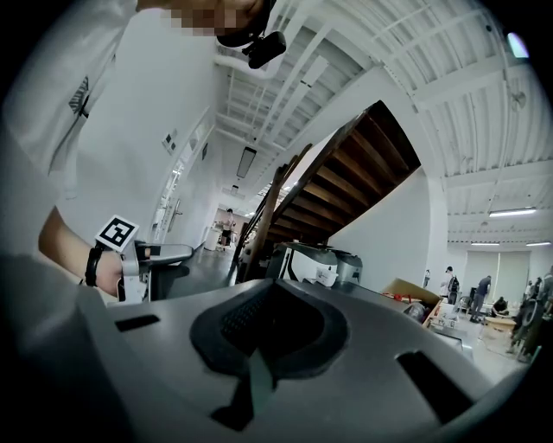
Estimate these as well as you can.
viewer distance to the machine at pixel (313, 260):
4ft
the surface at (379, 192) z-depth:
5ft
depth of the surface at (214, 163):
8ft
depth to the surface at (263, 125):
5ft
camera-to-surface at (172, 189) distance:
3ft
